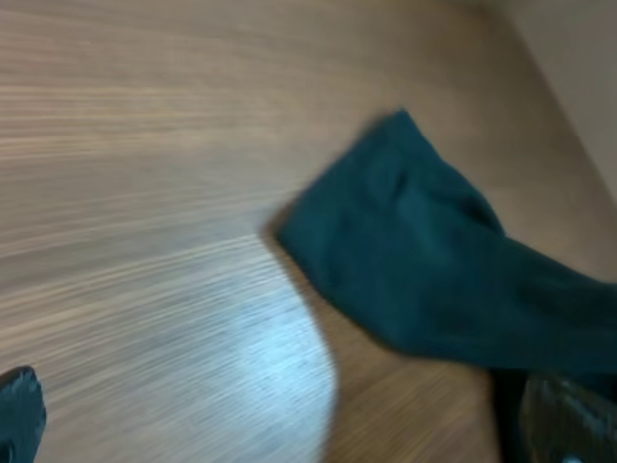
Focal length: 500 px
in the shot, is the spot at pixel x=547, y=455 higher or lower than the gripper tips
lower
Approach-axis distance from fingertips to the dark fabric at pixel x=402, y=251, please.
9.0 inches
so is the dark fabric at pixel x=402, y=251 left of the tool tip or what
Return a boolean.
false
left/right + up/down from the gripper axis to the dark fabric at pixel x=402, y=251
right: 3.2 inches, down: 4.0 inches
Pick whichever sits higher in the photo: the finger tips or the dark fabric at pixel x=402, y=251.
the dark fabric at pixel x=402, y=251
